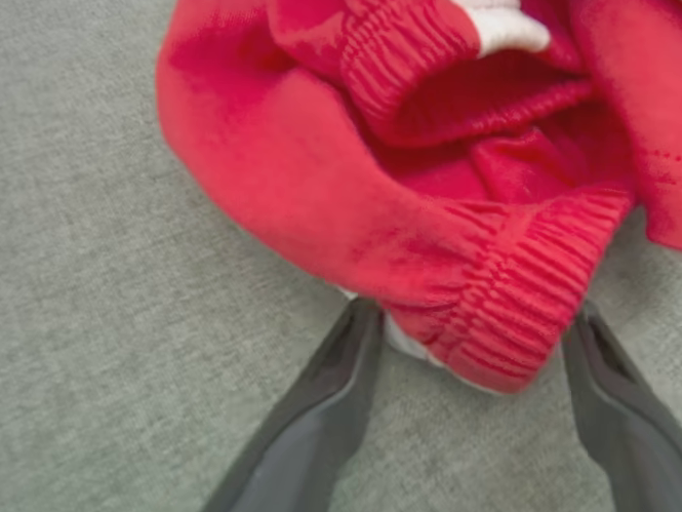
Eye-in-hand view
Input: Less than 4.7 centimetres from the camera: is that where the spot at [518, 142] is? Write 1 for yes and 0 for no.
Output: 0
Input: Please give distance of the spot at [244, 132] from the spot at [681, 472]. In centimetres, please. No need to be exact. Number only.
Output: 9
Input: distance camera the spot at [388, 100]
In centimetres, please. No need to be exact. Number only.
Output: 10
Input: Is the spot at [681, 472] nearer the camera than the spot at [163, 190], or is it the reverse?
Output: spot at [681, 472]
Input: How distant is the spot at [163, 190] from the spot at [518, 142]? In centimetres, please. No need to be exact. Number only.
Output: 8
